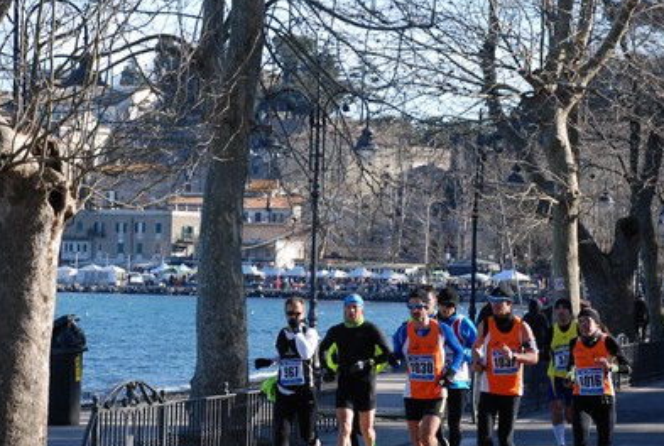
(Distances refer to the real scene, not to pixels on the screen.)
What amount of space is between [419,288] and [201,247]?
4093mm

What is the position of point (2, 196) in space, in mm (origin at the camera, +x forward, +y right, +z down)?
(15141, -3265, -260)

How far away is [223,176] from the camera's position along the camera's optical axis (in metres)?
19.2

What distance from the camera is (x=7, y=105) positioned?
16.1m

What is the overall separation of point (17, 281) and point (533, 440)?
8637 millimetres

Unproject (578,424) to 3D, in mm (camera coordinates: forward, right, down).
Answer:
(14344, 2322, 1901)

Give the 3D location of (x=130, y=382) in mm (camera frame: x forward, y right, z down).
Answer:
(14578, -1919, 1524)

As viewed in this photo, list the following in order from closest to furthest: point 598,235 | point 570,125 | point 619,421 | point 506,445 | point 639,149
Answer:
1. point 506,445
2. point 619,421
3. point 570,125
4. point 639,149
5. point 598,235

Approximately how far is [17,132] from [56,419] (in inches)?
363

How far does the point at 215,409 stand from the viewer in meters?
15.7

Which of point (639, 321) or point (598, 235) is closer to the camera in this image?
point (639, 321)

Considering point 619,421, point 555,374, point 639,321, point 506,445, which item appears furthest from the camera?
point 639,321

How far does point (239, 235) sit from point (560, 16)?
870 centimetres

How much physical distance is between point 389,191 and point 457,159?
38.1ft

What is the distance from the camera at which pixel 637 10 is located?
26148 millimetres

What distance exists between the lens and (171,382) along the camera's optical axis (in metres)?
43.0

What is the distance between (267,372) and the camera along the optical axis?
42141mm

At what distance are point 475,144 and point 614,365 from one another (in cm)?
1464

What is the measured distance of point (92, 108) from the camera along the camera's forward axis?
15517 millimetres

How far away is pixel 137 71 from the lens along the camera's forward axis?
59.5 ft

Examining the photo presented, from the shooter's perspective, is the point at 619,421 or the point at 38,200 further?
the point at 619,421

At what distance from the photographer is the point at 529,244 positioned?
2186 inches

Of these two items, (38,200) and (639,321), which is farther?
(639,321)
